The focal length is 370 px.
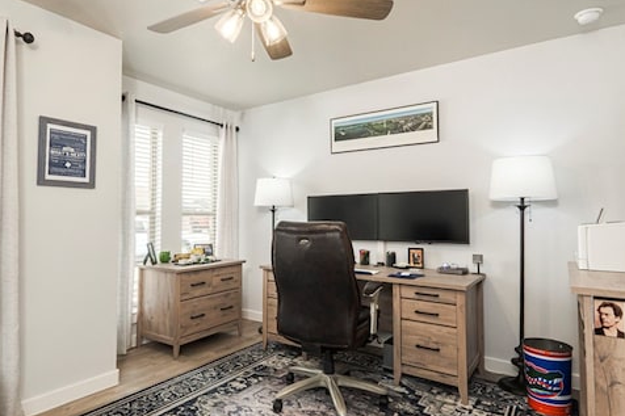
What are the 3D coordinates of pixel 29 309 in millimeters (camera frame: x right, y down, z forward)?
(-1696, 604, 2036)

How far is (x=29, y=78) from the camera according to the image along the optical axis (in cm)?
212

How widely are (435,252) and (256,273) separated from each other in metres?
2.01

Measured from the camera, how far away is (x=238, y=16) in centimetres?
181

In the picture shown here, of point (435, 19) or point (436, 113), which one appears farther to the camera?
point (436, 113)

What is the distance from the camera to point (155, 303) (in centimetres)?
310

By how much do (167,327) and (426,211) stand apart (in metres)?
2.39

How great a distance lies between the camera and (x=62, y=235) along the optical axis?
223 centimetres

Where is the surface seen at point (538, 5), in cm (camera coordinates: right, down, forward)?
(134, -120, 243)

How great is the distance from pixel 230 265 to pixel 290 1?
2.38m

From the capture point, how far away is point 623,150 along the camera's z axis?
2639mm

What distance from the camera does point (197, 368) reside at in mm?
2750

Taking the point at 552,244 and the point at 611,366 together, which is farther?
the point at 552,244

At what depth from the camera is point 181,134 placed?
3770mm

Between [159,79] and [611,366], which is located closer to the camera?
[611,366]

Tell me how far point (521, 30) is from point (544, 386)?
7.60 feet

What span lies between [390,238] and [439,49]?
1.51 m

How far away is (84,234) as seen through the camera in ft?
7.71

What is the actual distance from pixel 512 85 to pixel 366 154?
1.22m

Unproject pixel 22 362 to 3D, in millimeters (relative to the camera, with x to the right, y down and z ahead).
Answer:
(-1715, 916, 1986)

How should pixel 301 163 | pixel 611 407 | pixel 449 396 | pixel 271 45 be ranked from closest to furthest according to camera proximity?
pixel 611 407, pixel 271 45, pixel 449 396, pixel 301 163

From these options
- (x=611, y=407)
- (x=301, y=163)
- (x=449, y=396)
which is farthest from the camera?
(x=301, y=163)

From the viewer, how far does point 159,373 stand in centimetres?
264
